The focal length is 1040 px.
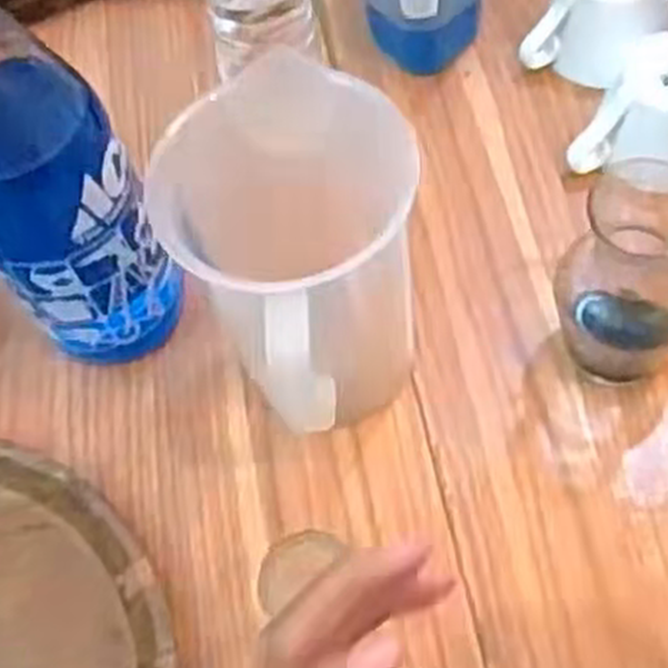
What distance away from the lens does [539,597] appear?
0.516 meters

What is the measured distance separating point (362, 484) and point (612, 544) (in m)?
0.132

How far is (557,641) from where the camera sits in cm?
50.5

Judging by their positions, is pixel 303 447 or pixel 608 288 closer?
pixel 608 288

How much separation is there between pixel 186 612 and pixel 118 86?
0.364 m

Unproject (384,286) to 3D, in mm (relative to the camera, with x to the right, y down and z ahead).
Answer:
(29, -27, 585)

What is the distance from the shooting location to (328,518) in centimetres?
54.7

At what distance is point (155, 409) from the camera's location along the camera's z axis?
592 mm

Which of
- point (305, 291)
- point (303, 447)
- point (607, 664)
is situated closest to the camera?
point (305, 291)

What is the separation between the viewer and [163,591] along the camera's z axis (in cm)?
53.9

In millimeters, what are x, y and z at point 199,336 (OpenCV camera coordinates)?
(-76, 1, 607)

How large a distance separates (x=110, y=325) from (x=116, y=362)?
0.046 metres

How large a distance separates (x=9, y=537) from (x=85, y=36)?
35.7 centimetres

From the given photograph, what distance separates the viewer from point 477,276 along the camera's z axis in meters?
0.604

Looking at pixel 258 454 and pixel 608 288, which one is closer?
pixel 608 288

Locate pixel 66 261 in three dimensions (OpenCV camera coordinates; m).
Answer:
(-0.128, -0.036, 0.514)

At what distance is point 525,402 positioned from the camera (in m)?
0.564

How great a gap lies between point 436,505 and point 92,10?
43.8 cm

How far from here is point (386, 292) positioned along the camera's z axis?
584 mm

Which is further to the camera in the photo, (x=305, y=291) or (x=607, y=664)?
(x=607, y=664)

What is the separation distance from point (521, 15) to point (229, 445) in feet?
1.183

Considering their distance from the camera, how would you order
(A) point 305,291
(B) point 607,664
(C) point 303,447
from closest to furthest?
(A) point 305,291 < (B) point 607,664 < (C) point 303,447

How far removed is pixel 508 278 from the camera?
0.601 meters
